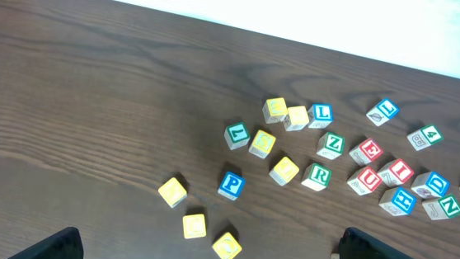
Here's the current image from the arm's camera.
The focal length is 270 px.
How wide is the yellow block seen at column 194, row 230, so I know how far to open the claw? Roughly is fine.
Roughly 3cm

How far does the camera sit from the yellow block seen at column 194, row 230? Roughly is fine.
Roughly 37cm

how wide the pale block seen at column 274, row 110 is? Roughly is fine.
Roughly 4cm

